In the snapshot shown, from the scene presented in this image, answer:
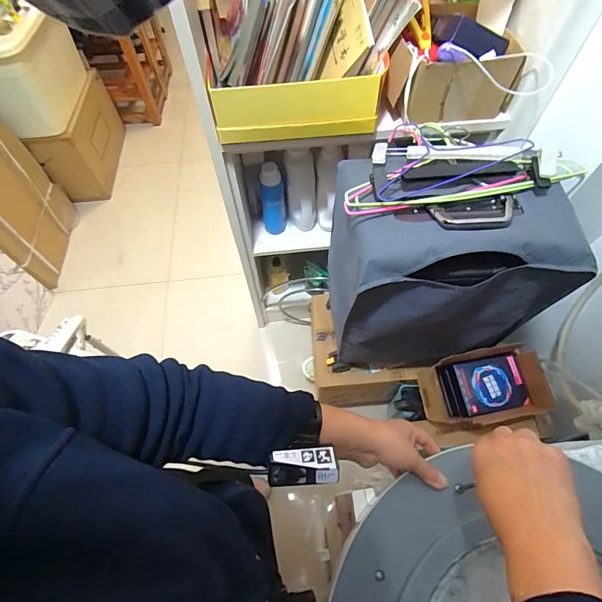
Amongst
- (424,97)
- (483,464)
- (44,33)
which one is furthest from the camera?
(44,33)

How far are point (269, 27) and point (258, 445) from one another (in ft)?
1.96

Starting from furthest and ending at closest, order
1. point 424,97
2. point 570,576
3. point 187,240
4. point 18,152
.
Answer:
point 187,240, point 18,152, point 424,97, point 570,576

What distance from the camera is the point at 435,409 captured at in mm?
970

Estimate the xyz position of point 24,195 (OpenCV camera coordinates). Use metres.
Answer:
(-1.052, -0.414, 1.356)

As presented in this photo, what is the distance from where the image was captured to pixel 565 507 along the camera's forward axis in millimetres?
286

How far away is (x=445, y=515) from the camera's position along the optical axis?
1.486 feet

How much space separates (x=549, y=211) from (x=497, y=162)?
0.389 feet

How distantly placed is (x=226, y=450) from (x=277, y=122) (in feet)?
1.81

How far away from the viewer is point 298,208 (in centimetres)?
105.6

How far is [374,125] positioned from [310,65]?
168mm

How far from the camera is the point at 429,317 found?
0.69 m

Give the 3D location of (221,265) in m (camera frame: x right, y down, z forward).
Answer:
(-0.350, -0.170, 1.605)

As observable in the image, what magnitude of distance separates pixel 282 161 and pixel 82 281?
1114 mm

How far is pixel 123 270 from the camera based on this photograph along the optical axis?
1610mm

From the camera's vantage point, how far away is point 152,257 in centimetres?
166.9

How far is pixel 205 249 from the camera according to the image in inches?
66.02

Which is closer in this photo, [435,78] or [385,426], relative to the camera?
[385,426]

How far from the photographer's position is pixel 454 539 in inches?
17.34

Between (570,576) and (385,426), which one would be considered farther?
(385,426)

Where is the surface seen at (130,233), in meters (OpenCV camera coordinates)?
(-0.824, -0.342, 1.741)

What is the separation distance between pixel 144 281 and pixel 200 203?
49.2 centimetres
